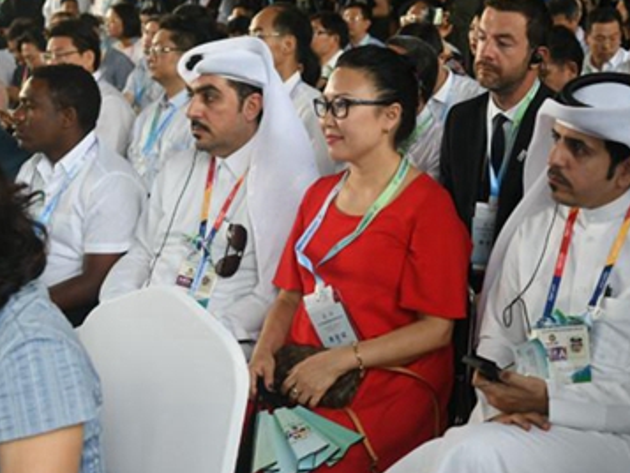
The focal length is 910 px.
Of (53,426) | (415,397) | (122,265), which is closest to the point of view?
(53,426)

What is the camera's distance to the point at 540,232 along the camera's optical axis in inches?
85.4

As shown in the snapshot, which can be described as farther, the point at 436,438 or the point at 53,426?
the point at 436,438

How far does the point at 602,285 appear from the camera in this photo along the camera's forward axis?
1.99 m

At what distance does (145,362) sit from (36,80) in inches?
69.5

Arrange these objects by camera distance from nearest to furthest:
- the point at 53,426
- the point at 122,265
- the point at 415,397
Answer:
the point at 53,426
the point at 415,397
the point at 122,265

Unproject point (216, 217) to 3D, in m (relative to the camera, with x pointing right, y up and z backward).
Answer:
(-0.29, 0.06, -2.71)

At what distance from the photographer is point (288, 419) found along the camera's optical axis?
2.10 meters

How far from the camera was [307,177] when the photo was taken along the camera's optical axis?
2.71 metres

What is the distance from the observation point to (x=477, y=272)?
9.39 ft

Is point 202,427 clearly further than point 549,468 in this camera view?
No

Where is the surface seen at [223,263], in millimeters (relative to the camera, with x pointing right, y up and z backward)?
(-262, -78, -2653)

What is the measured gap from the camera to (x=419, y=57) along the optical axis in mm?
3802

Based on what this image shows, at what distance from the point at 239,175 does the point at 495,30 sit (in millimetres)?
1000

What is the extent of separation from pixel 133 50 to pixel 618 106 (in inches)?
202

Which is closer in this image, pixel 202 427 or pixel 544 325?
pixel 202 427

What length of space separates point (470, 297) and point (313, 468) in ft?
2.15

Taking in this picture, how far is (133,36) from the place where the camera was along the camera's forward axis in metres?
6.62

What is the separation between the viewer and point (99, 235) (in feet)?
9.57

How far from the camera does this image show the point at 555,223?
2.15 metres

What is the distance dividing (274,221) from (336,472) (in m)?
0.81

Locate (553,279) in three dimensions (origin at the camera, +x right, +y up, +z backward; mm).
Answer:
(555, -102, -2087)

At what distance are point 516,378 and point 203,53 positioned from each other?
1451mm
